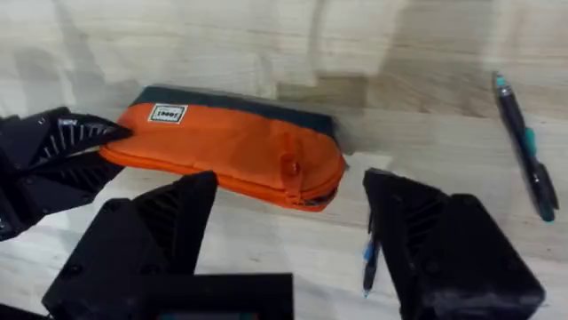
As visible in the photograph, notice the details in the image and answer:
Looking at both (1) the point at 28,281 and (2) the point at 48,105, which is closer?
(2) the point at 48,105

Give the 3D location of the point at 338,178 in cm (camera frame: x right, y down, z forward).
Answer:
(4.3, 2.0, 27.3)

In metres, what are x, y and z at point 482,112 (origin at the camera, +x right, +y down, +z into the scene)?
(0.167, -0.036, 0.279)

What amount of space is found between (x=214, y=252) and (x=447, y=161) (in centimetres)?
30.3

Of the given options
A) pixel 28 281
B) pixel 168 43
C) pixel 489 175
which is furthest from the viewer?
pixel 28 281

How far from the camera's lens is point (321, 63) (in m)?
0.30

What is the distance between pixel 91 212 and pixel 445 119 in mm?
468

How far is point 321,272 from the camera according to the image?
39.6cm

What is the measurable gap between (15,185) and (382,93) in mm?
330

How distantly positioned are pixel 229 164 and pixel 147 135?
0.309 ft

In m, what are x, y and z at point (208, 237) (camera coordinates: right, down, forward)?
(-0.104, 0.108, 0.422)

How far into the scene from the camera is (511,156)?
0.941 feet

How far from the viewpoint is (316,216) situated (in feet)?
1.20

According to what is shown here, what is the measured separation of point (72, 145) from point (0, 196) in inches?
2.64

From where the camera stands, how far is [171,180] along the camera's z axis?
0.40 metres

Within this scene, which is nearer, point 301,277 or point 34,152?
point 34,152

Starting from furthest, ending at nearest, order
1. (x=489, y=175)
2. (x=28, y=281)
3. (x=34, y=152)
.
1. (x=28, y=281)
2. (x=489, y=175)
3. (x=34, y=152)

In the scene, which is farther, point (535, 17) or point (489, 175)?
point (489, 175)

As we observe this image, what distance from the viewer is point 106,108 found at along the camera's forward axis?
15.04 inches

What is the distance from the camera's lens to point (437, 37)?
0.873 feet

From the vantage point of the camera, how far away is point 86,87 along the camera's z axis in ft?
1.24

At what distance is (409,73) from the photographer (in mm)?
282

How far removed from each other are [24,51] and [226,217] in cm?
30.8
